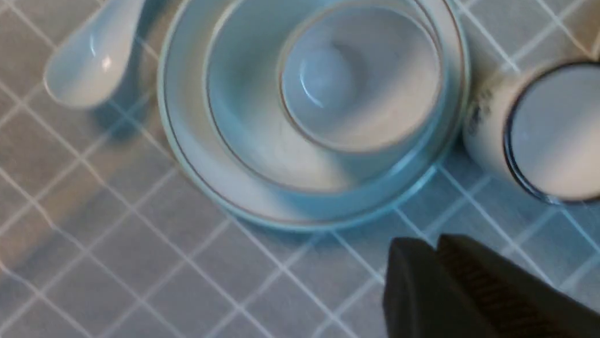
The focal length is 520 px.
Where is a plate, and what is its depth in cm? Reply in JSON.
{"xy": [281, 209], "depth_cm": 31.7}
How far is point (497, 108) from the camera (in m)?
0.273
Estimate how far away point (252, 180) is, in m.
0.312
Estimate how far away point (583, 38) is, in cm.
33.0
